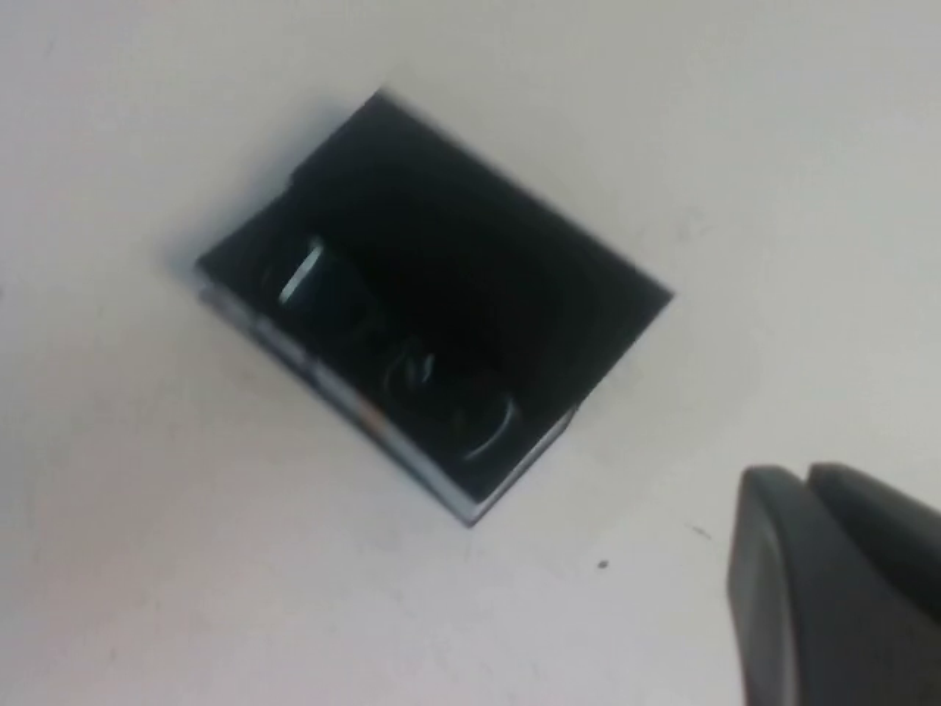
Measured side to side, is the case at pixel (500, 281) larger than 0.4 metres? Return a boolean.
false
